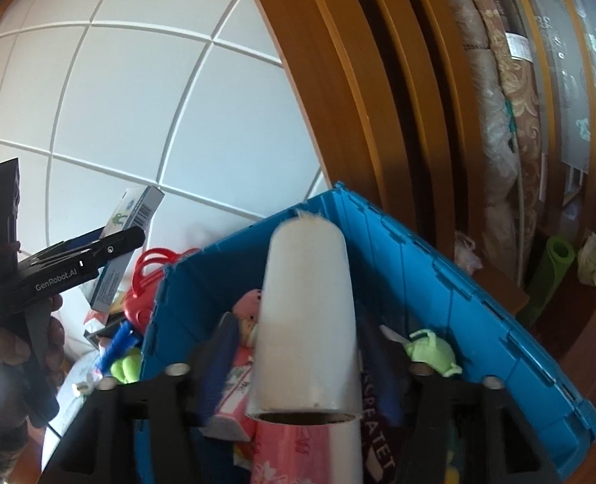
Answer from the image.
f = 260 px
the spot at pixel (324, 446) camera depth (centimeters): 19.7
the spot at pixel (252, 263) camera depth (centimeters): 53.5
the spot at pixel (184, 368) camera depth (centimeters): 7.1
